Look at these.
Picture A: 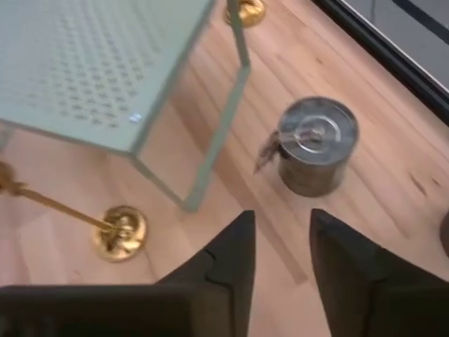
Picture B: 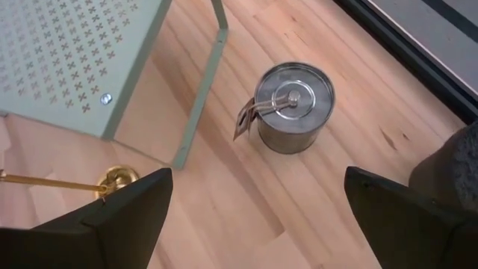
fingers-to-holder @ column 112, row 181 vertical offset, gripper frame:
down by 4.3 inches
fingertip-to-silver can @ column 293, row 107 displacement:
right by 1.7 inches, up by 0.0 inches, forward by 5.3 inches
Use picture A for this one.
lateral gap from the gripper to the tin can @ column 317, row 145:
right by 1.8 inches
